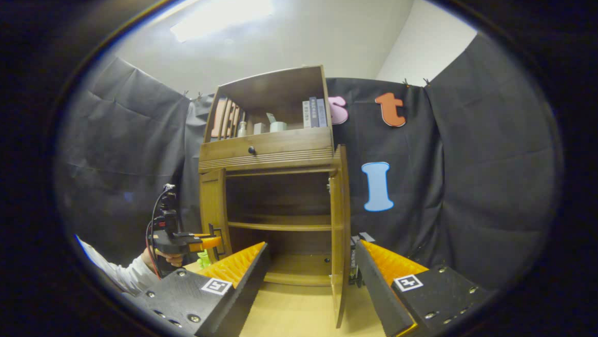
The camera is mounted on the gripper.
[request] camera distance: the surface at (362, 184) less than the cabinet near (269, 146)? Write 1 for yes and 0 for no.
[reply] 0
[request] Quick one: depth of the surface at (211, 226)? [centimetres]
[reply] 34.9
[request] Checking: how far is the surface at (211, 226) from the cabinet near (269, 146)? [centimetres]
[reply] 36.1
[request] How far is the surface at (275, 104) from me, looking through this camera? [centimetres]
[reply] 101.4
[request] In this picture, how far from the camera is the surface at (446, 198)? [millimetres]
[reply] 677
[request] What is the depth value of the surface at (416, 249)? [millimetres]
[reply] 687
